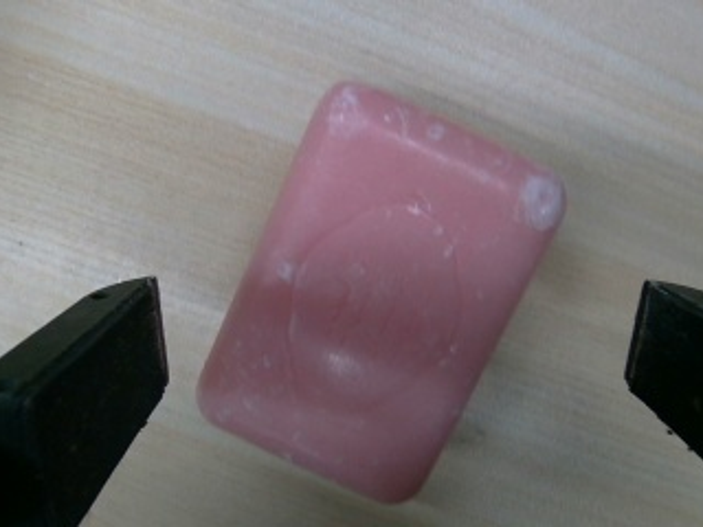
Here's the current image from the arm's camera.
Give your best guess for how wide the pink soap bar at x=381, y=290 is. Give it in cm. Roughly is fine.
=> Approx. 5cm
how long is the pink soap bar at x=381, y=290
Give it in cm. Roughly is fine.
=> Approx. 8cm
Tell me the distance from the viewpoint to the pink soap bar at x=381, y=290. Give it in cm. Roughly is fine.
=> Approx. 9cm
